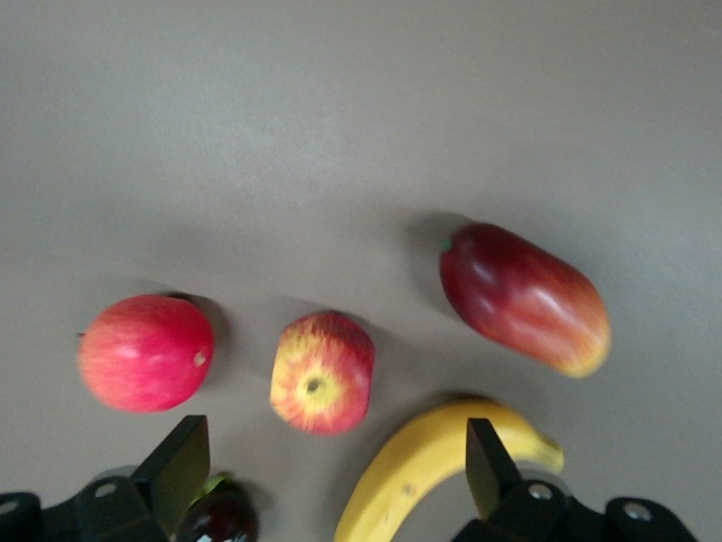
1. Tell me the sideways distance I'd have to cover to line up with the plain red fruit.
1: 11.9 cm to the right 2: 11.9 cm to the left
2
2. Tell me how much farther the gripper must advance to line up with the plain red fruit.
1: 4.5 cm 2: 9.2 cm 3: 19.2 cm
2
